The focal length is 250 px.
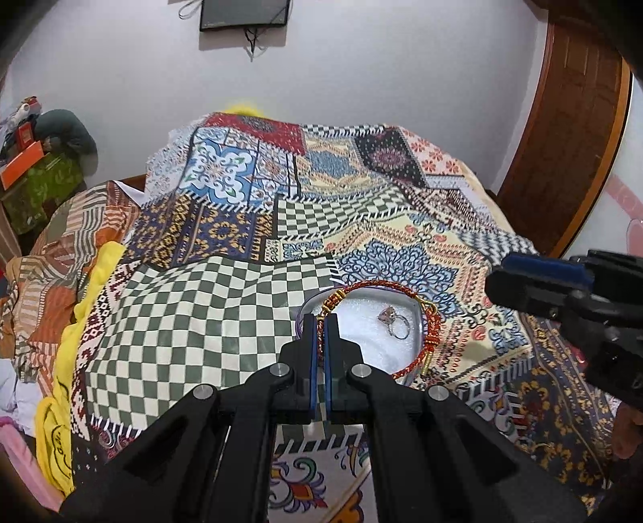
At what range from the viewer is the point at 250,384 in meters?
0.071

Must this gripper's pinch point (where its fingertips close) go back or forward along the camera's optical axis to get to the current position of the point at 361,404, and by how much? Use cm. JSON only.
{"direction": "back", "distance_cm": 6.4}

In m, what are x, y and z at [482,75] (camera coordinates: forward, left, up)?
(1.036, -1.065, 1.222)

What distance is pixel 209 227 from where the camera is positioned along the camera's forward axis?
0.318 metres

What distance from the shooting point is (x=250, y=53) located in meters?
0.827

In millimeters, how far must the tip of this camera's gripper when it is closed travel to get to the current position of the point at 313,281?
106

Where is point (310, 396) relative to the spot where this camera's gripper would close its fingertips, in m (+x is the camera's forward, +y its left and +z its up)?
(-0.061, 0.003, -0.008)

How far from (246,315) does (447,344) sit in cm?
17.6

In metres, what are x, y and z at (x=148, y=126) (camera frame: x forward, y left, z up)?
(0.908, 0.905, 0.692)

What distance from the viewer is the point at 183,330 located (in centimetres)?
17.3

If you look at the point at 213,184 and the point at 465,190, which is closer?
the point at 213,184

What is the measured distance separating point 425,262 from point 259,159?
329 millimetres

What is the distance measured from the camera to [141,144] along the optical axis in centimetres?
96.0

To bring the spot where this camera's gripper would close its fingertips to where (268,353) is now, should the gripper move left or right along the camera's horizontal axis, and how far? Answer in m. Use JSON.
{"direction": "left", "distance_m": 0.043}

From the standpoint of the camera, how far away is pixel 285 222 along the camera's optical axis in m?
0.360

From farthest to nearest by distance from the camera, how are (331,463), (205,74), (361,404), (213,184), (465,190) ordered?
(205,74) > (465,190) > (213,184) > (331,463) > (361,404)

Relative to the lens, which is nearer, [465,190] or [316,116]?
[465,190]

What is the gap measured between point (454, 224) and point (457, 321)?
208mm

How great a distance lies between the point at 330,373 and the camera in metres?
0.080

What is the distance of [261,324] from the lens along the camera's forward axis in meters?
0.198

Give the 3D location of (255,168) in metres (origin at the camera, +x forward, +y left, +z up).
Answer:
(0.397, 0.115, 0.156)

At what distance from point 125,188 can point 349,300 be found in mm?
767

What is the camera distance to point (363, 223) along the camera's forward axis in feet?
1.021

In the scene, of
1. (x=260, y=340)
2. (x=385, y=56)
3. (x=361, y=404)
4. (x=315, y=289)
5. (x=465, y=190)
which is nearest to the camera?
(x=361, y=404)

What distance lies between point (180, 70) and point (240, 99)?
371 mm

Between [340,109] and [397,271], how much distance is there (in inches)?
48.26

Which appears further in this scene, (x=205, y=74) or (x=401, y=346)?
(x=205, y=74)
